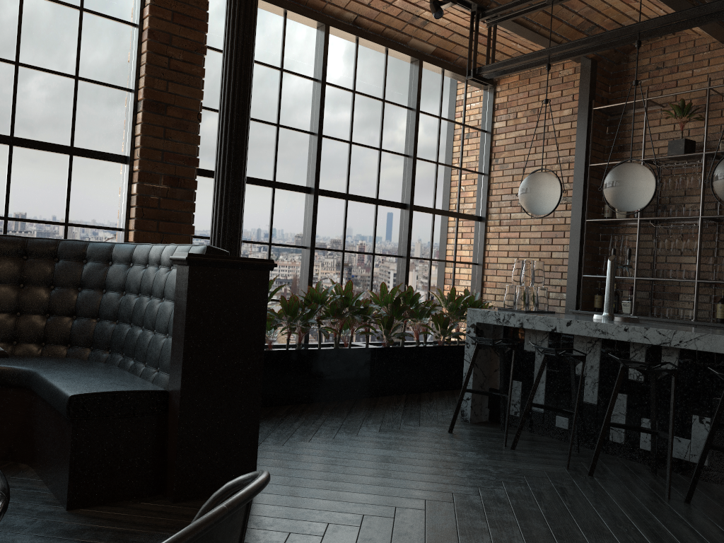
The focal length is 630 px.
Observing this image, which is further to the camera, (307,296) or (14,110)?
(307,296)

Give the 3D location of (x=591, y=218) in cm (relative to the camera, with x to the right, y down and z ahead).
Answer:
(241, -55, 660)

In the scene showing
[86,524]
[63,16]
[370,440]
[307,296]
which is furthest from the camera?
[307,296]

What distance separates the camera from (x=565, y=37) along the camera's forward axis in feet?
20.0

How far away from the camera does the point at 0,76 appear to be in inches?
169

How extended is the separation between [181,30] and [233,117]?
141cm

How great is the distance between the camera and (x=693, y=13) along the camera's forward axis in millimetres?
4030

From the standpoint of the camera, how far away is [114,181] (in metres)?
4.78

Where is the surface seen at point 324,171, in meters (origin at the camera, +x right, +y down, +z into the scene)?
(-0.36, -0.96, 6.00)

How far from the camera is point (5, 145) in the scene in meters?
4.31

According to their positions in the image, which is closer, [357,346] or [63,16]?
[63,16]

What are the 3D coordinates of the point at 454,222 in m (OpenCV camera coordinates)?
(1.05, -0.56, 7.17)

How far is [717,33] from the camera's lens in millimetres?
5619

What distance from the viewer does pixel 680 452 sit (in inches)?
153

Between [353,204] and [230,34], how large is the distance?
2550 mm

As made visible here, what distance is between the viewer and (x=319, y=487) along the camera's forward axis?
3.23m

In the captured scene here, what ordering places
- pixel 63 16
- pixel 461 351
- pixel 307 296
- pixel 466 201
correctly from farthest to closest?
pixel 466 201, pixel 461 351, pixel 307 296, pixel 63 16

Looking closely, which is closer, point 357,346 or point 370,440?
point 370,440

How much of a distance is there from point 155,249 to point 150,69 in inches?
72.8

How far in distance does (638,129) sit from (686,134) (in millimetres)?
494

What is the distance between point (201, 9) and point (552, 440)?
4261 millimetres

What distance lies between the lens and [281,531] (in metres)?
2.65

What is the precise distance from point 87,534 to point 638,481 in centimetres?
297
